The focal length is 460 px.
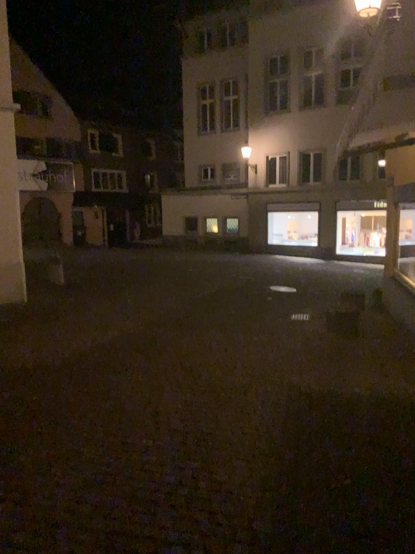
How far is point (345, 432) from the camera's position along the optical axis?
145 inches

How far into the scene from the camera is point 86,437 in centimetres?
336

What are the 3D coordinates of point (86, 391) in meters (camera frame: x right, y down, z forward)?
(-1.11, 1.12, 4.26)

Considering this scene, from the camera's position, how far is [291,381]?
15.6 ft

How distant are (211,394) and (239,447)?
1034mm

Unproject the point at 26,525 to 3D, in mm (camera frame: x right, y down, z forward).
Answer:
(-918, 1294, 2342)

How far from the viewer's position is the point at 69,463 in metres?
2.97

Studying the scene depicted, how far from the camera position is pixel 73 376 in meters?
4.64

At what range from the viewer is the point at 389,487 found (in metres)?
2.85

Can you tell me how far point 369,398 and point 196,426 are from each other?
1.76 meters

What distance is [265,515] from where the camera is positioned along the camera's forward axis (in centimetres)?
257

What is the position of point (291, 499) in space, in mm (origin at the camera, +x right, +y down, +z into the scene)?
(505, 1355, 2730)

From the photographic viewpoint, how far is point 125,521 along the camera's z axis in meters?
2.43

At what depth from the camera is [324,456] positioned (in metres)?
3.29
